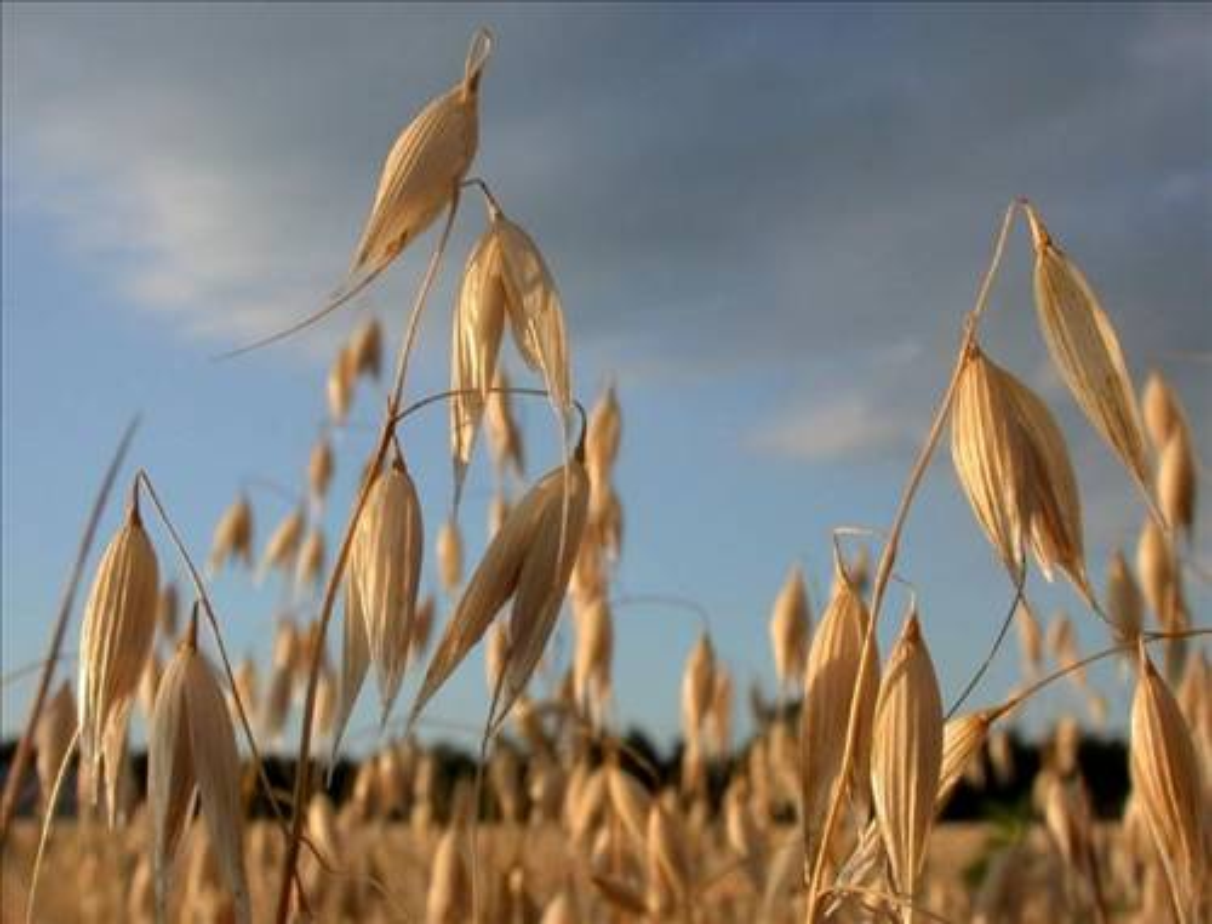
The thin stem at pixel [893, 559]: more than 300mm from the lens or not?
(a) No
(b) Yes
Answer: (a)
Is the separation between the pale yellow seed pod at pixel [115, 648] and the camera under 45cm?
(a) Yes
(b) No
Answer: (a)
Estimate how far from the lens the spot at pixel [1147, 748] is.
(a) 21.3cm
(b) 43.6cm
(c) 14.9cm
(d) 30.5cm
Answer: (a)
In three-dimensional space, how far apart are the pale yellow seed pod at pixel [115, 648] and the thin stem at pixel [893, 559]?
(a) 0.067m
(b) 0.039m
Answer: (a)
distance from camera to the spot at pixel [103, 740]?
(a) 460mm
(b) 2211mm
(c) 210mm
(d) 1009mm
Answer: (c)
